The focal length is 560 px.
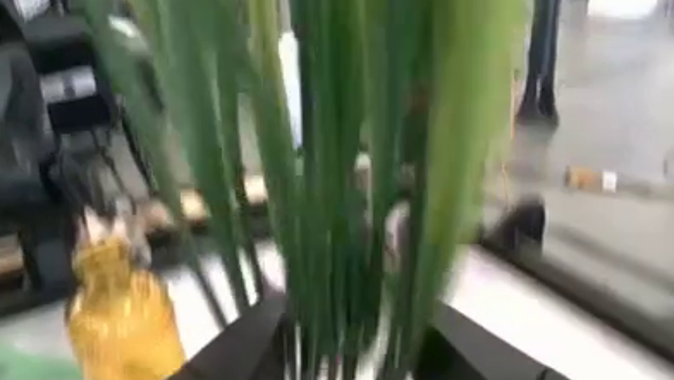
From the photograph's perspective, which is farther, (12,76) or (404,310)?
(12,76)

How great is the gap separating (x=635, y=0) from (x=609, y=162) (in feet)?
7.767

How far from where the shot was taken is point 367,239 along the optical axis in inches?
3.46

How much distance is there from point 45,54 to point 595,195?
2.606 meters

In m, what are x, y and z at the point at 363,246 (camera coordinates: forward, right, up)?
(0.088, 0.004, -0.009)

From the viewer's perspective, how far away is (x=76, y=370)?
0.410m

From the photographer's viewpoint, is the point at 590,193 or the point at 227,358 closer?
the point at 227,358

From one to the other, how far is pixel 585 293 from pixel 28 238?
1.533ft

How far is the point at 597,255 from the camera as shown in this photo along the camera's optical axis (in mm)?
2109

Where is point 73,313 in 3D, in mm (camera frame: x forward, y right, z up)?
(318, -158, -74)

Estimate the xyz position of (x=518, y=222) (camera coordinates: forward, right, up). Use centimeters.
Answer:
(53.1, 16.8, -3.1)

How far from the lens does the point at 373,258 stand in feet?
0.291

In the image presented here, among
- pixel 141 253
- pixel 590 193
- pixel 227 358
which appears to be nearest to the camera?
pixel 227 358

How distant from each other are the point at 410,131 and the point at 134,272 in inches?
11.25

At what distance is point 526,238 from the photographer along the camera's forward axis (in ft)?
1.743

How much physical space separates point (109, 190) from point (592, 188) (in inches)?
98.02

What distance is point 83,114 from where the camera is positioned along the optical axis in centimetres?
31.3

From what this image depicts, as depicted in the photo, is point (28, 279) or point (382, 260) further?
point (28, 279)

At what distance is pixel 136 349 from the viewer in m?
0.312

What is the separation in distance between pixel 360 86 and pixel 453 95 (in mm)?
13

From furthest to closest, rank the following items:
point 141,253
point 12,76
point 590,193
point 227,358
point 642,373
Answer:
point 590,193 > point 141,253 > point 642,373 > point 12,76 > point 227,358

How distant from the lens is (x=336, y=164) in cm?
8.5

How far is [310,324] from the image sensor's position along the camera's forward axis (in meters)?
0.093
